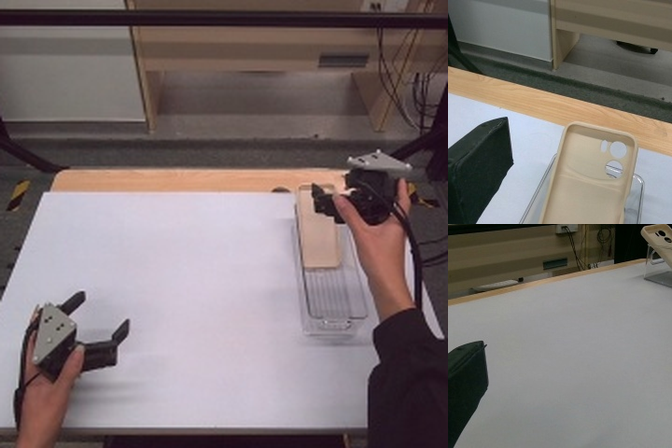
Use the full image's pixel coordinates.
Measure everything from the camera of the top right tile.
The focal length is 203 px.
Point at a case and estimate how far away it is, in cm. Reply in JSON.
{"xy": [589, 191], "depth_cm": 20.8}
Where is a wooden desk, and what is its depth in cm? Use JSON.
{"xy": [667, 28], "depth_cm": 115.8}
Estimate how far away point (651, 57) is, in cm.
186.0
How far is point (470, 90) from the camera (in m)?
0.432
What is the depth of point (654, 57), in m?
1.865
